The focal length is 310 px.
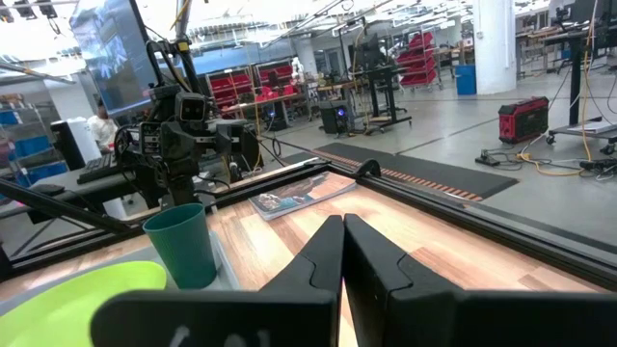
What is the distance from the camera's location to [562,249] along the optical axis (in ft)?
1.190

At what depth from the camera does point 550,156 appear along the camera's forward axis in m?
3.015

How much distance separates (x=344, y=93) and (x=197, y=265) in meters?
5.286

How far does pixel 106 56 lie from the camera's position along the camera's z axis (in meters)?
1.194

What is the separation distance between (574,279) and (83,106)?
20.088ft

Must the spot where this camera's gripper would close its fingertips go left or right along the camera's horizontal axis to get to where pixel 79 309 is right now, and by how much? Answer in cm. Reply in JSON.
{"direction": "left", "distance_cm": 35.9}

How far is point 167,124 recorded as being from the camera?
0.548 meters

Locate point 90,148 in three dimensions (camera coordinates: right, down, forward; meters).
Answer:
(-1.222, -0.146, 1.725)

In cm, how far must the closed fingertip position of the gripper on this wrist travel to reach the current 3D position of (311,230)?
45.7

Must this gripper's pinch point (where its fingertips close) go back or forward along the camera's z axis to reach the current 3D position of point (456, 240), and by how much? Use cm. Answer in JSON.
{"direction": "forward", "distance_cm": 32.8}

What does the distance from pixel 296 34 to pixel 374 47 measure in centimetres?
149.9

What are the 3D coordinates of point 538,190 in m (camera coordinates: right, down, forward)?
(1.827, 0.122, 2.476)

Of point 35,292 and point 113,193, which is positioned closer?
point 35,292

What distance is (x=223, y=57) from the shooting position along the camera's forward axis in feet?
17.561

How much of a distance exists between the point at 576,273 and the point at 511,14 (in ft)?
18.893

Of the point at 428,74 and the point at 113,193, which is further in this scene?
the point at 428,74

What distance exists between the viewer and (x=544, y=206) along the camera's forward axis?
2.235 meters

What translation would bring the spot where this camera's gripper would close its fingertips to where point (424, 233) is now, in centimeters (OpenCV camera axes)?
(16.2, 7.0, 36.0)

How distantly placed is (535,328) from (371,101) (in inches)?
222.39

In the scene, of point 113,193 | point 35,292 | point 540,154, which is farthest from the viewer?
point 540,154

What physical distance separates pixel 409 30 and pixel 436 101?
1.390m

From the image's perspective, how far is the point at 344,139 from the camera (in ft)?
16.747

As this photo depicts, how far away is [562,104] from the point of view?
3965 mm

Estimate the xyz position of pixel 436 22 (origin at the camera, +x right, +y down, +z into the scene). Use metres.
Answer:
(2.203, -2.656, 5.409)

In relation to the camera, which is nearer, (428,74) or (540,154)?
(540,154)

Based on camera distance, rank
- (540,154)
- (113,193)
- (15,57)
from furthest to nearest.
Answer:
(15,57) > (540,154) > (113,193)

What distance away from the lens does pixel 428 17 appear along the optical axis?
5326mm
